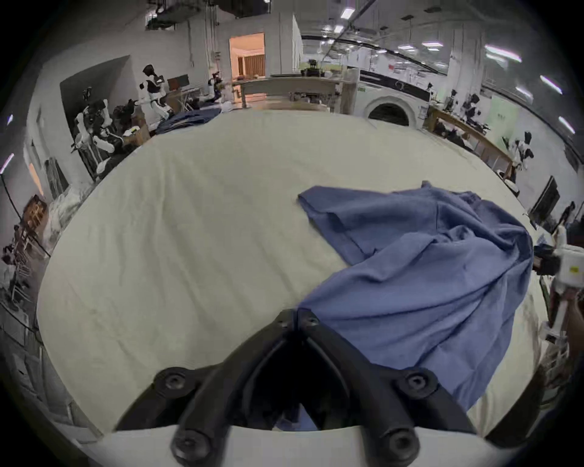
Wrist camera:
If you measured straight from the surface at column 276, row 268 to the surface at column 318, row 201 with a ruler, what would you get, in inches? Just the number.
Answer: 5
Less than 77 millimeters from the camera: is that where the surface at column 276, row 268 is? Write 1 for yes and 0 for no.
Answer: 0
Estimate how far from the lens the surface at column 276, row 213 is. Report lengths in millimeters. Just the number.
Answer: 240
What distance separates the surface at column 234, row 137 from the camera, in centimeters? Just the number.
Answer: 44
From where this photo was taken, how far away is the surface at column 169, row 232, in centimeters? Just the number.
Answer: 22
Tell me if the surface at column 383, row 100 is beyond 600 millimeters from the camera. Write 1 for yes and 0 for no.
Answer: 1
